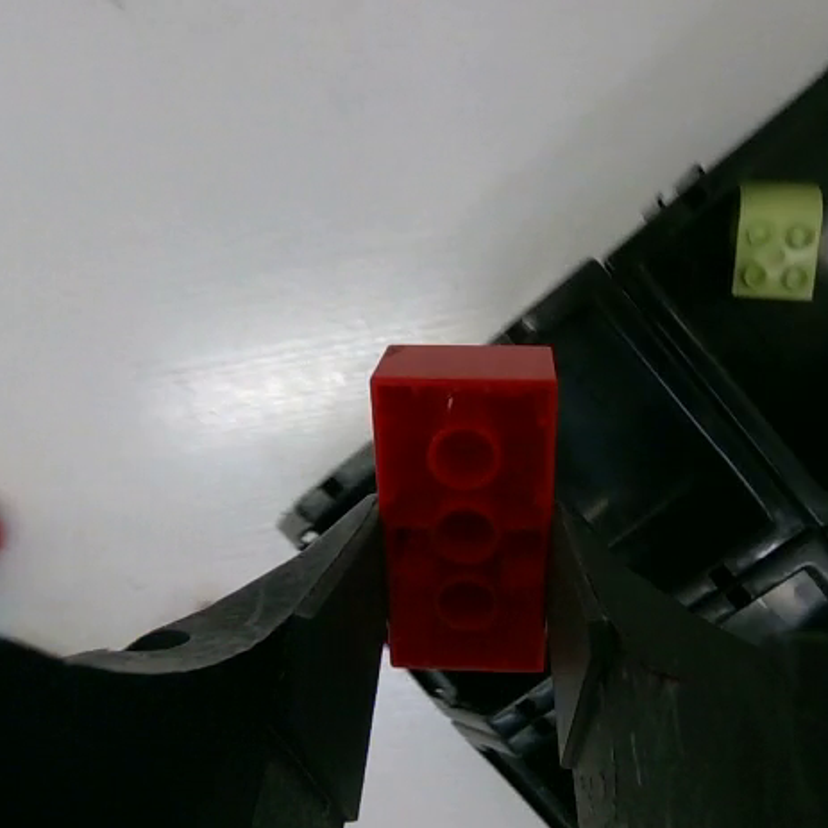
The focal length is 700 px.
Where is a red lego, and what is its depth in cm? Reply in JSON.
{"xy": [465, 415], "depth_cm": 13.0}
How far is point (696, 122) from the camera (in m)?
0.29
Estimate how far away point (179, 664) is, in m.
0.06
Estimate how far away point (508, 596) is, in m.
0.14
